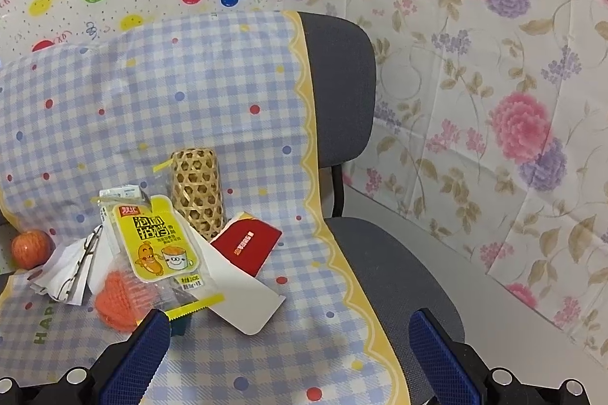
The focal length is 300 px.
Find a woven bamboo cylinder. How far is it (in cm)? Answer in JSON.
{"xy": [196, 195], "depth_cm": 39.9}
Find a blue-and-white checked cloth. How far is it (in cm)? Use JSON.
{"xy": [198, 365], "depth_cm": 28.2}
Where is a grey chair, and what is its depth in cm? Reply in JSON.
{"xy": [349, 59], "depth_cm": 44.1}
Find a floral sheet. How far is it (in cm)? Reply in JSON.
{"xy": [529, 93], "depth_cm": 31.2}
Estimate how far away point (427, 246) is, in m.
0.593
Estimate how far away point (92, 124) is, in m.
0.369
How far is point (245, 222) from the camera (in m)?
0.466
